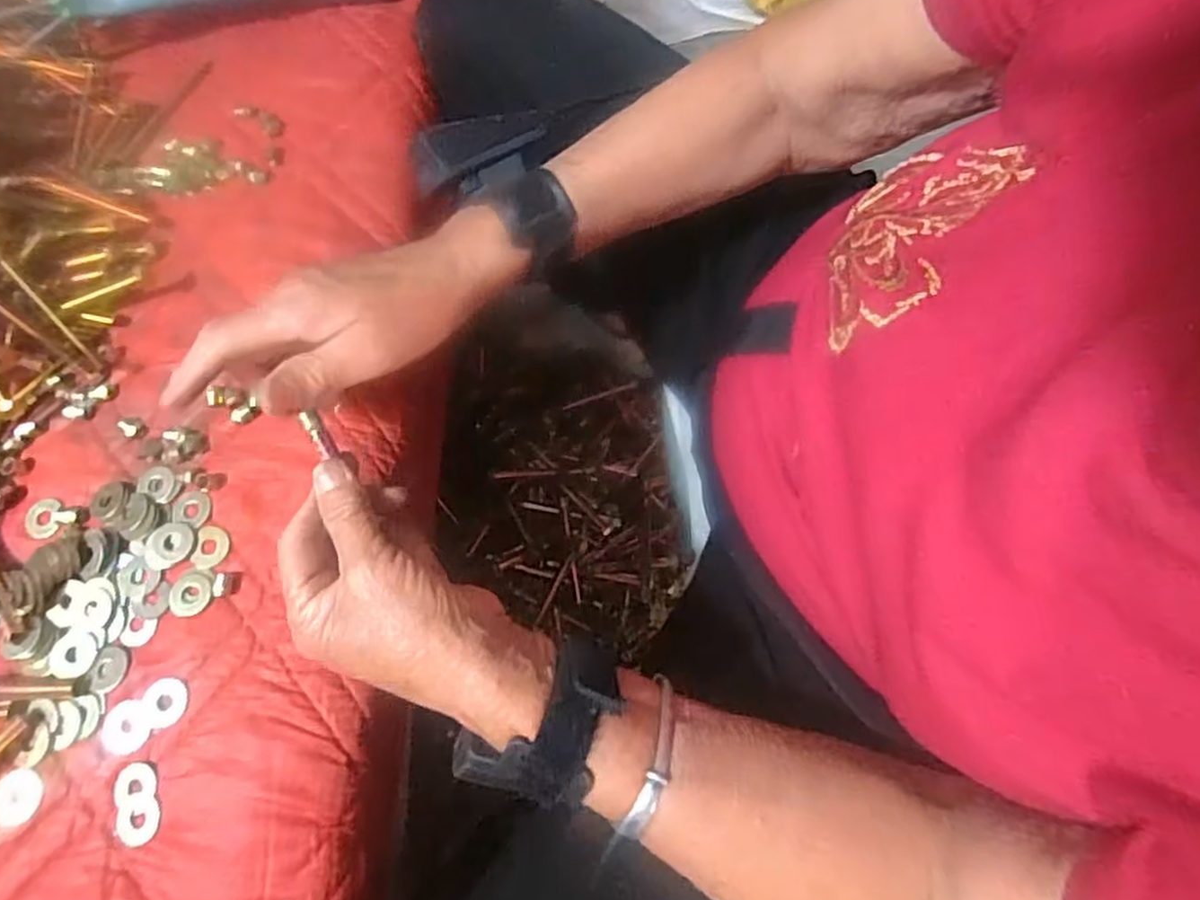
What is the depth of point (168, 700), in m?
0.35
